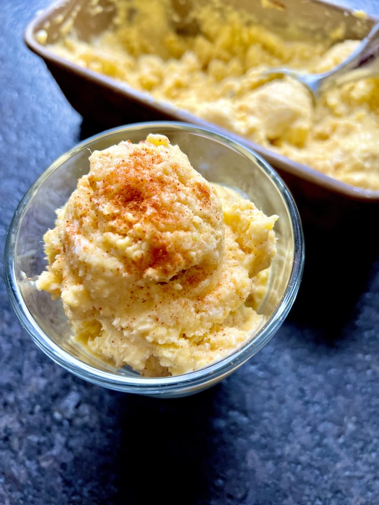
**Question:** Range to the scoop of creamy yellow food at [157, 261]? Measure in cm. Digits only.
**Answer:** 21.1

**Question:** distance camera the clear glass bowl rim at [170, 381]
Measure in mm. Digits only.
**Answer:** 209

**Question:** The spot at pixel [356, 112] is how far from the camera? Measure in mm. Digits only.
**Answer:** 312

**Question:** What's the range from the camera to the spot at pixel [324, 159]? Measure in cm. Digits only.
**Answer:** 29.8

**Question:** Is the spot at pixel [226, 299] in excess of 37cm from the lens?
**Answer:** No.

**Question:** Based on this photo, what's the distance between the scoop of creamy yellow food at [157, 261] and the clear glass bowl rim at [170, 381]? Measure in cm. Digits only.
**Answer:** 3.4

